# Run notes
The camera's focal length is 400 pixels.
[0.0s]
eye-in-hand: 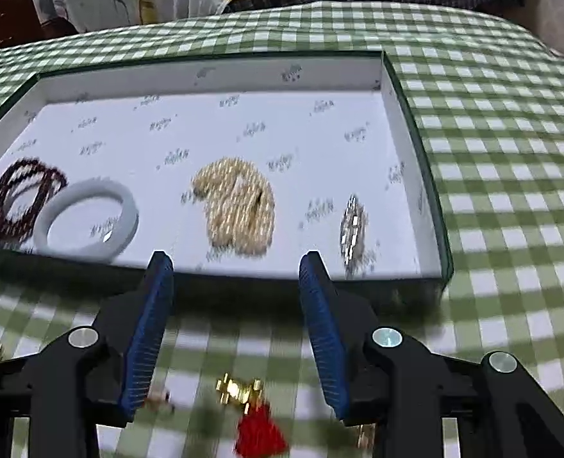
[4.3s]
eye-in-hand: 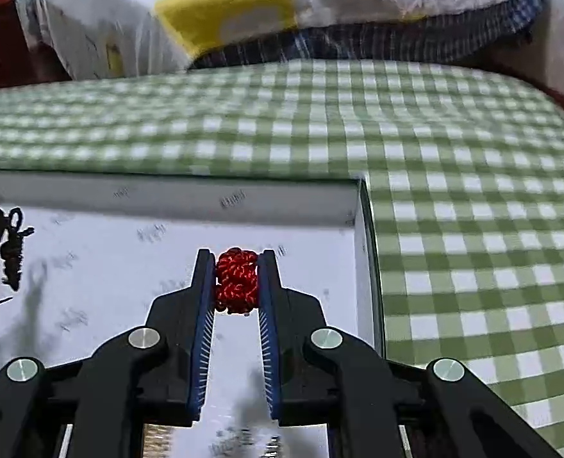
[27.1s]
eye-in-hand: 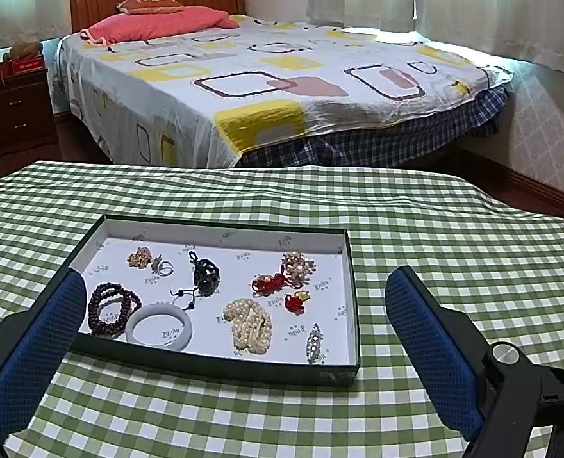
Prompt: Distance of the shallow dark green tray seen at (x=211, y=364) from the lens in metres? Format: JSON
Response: {"value_m": 0.336}

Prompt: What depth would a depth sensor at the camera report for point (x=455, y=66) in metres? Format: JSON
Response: {"value_m": 1.418}

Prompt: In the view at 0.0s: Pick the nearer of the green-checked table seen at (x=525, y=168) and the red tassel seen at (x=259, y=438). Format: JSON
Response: {"value": "red tassel"}

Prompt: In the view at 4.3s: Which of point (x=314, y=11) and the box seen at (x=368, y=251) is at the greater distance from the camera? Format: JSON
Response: {"value": "point (x=314, y=11)"}

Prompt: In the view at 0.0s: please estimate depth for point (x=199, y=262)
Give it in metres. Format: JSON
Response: {"value_m": 0.207}

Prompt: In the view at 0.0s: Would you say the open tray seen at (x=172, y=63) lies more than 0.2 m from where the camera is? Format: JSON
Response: {"value": true}

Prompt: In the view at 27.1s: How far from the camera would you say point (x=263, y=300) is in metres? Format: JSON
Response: {"value_m": 0.442}

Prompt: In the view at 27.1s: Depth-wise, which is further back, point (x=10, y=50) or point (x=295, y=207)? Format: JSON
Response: {"value": "point (x=10, y=50)"}

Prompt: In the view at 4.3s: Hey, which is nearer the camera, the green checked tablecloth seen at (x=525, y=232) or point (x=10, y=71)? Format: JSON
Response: {"value": "green checked tablecloth seen at (x=525, y=232)"}

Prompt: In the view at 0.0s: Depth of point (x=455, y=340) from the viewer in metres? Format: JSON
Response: {"value_m": 0.171}

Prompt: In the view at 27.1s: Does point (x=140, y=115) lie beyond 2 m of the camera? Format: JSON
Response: {"value": false}

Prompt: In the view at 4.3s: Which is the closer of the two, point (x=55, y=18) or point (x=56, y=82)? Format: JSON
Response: {"value": "point (x=55, y=18)"}

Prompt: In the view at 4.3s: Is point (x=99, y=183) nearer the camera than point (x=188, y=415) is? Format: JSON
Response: {"value": false}

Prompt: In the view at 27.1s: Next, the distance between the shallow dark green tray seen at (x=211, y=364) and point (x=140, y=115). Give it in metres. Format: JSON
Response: {"value_m": 0.888}

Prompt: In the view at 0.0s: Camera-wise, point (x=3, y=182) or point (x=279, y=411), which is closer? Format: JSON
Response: {"value": "point (x=279, y=411)"}

